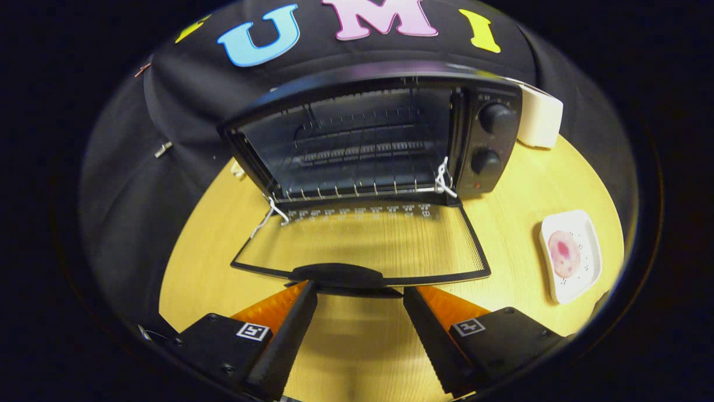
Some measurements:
Query: how far between the wooden table at [518, 205] and the spot at [251, 145]
Use millimetres.
Result: Approximately 384 mm.
Query: Which of the spot at [249, 88] and the spot at [251, 145] is the camera farther from?
Result: The spot at [249, 88].
Query: What depth would a depth sensor at the camera report for the spot at [238, 240]? Use millimetres.
Result: Approximately 283 mm.
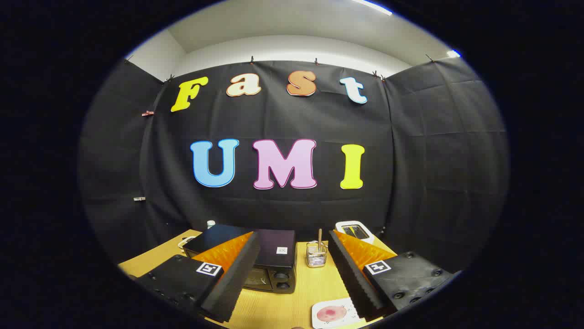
Query: how far between the spot at [256, 214] and the spot at [325, 213]
Use millimetres.
Result: Approximately 415 mm.
Query: What depth would a depth sensor at the camera report for the spot at [202, 213]? Use millimetres.
Result: Approximately 782 mm.
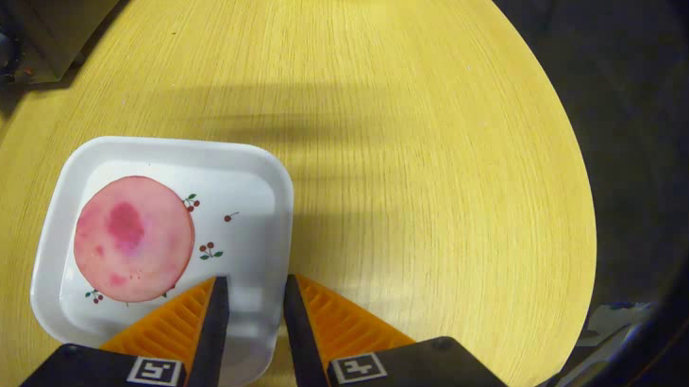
Query: how far between the spot at [506, 228] and the plate at [250, 181]
Use millimetres.
Result: Approximately 178 mm.
Query: What depth would a depth sensor at the camera report for the spot at [86, 197]? Use millimetres.
Result: Approximately 152 mm.
